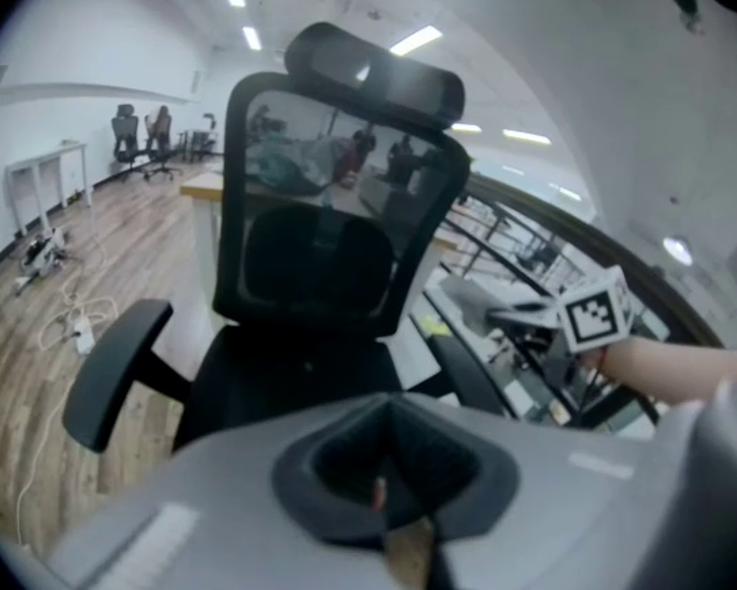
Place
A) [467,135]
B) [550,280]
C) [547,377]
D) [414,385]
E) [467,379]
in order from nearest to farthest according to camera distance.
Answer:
1. [547,377]
2. [467,379]
3. [414,385]
4. [550,280]
5. [467,135]

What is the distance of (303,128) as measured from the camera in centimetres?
31.8

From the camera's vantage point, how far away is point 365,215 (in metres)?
0.406

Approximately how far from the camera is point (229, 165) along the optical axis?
311mm

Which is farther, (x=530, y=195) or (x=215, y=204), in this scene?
(x=530, y=195)

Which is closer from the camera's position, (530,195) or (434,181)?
(434,181)

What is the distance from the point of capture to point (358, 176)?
1.228 ft

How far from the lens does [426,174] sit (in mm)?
395

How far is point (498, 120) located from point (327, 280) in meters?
5.327

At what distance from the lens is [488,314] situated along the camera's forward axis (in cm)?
29.4

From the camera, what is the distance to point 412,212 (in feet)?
1.392

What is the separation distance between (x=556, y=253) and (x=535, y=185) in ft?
5.359

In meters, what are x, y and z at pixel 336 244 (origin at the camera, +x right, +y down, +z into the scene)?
(-0.067, -0.106, 0.417)

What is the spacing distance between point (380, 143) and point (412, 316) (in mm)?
868

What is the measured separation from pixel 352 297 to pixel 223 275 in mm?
285

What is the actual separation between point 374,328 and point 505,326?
1.113 feet

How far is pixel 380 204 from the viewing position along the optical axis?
15.91 inches

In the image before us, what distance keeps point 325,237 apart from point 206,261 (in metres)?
0.352

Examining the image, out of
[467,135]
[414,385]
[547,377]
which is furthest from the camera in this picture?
[467,135]

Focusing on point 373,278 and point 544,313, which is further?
point 373,278

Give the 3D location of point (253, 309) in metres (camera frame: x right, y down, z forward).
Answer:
(-0.265, 0.033, 0.442)

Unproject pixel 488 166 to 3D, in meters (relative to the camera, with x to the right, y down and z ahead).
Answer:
(2.901, -3.187, 4.030)

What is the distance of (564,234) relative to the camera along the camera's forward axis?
402mm
